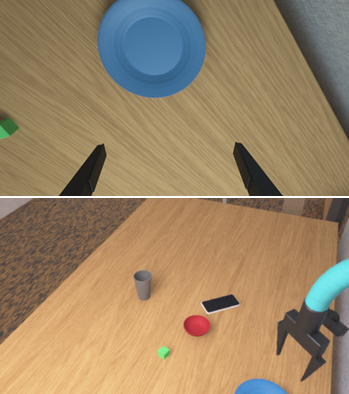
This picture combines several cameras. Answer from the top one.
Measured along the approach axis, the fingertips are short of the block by 23.1 centimetres.
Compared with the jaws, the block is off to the left.
